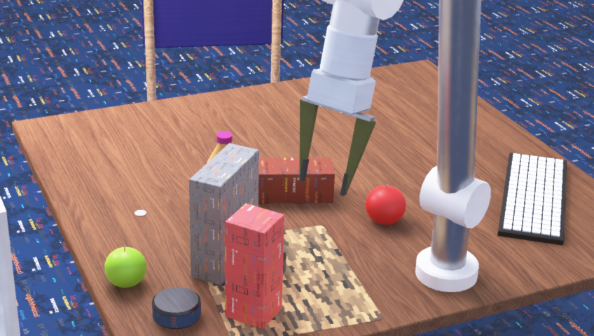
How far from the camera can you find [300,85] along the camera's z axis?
2805 millimetres

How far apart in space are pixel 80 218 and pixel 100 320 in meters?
1.00

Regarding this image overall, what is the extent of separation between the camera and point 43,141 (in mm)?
2483

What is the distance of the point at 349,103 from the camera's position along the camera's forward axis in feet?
5.00

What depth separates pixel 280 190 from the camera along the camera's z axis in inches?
88.44

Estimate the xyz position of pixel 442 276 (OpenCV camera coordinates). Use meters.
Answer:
(0.267, 0.198, 1.977)

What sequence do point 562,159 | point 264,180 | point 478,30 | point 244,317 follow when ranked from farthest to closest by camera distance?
point 562,159 → point 264,180 → point 244,317 → point 478,30

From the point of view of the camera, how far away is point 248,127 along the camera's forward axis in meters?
2.58

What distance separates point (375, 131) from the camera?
258.1 centimetres

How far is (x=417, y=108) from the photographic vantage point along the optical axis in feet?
8.86

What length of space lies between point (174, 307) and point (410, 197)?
0.66 m

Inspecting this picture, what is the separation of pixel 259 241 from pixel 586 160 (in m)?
2.59

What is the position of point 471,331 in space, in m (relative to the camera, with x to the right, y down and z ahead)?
(0.507, 0.474, 3.125)

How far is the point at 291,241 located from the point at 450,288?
0.34 meters

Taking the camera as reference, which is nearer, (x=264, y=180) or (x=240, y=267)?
(x=240, y=267)

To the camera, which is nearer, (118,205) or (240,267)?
(240,267)

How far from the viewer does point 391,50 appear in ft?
16.51
